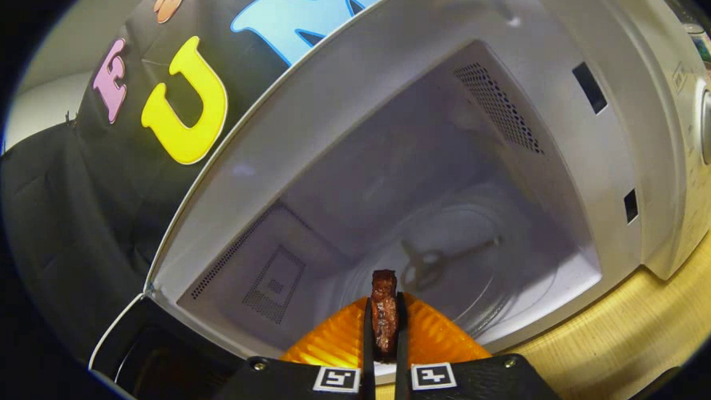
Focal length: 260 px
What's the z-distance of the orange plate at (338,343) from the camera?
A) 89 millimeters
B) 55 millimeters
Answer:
A
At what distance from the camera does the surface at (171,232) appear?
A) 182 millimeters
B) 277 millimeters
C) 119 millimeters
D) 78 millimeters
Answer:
C
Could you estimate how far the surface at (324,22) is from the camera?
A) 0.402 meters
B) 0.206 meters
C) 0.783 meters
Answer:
A
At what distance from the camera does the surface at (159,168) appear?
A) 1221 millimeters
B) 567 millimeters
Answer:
B
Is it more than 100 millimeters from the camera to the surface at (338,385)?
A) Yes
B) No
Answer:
B
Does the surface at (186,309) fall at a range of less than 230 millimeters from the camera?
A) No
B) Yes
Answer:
B
